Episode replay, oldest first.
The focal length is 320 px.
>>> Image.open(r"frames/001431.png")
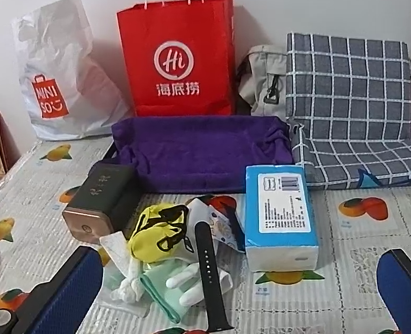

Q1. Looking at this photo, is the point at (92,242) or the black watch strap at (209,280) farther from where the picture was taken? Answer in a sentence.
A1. The more distant is the point at (92,242).

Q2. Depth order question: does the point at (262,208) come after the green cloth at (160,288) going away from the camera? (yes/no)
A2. Yes

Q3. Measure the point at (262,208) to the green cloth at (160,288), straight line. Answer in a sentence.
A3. The distance is about 166 mm.

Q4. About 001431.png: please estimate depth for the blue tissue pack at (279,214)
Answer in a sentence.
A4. I'd estimate 402 mm.

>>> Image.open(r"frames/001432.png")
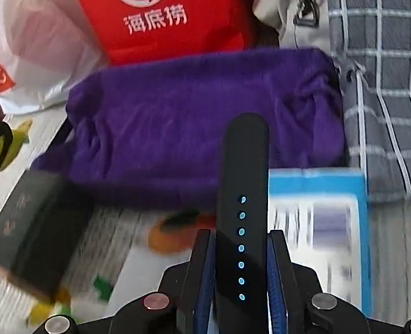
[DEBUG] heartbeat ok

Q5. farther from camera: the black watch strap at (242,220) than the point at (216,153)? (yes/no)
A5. No

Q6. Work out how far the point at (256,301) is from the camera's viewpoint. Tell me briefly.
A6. Around 109 mm.

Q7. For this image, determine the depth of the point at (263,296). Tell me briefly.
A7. Somewhere near 108 mm.

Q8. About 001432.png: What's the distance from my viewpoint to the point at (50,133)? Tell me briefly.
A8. Approximately 469 mm.

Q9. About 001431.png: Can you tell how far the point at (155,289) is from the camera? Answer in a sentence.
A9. Its depth is about 353 mm.

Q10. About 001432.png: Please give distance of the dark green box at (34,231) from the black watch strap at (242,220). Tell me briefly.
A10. roughly 233 mm

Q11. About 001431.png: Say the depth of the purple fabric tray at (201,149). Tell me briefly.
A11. Looks like 644 mm.

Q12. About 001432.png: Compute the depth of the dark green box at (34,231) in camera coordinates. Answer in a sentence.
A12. Its depth is about 265 mm.

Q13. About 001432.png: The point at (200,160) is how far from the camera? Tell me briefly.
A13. Around 334 mm.

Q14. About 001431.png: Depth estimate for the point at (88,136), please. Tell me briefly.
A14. About 734 mm from the camera.

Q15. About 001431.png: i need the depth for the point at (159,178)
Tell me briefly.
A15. 530 mm, roughly.

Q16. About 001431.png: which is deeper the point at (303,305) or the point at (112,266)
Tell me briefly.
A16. Farther: the point at (112,266)

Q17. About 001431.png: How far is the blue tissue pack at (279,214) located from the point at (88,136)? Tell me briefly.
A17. Roughly 516 mm.

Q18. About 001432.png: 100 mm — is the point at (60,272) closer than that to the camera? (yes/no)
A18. No

